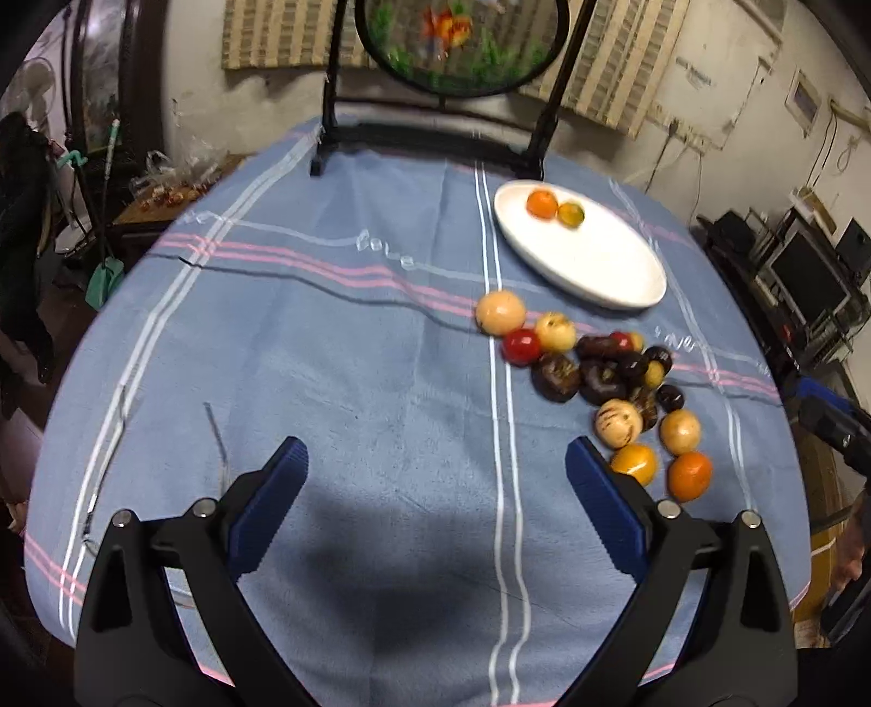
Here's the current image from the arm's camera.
[request] If this photo were printed across a two-page spread, which page would the tan round fruit @ (x=618, y=421) be on, right or left?
[reply] right
[request] To tow the white plate @ (x=600, y=261) toward the nearer side edge of the picture, do you pull it right?
[reply] yes
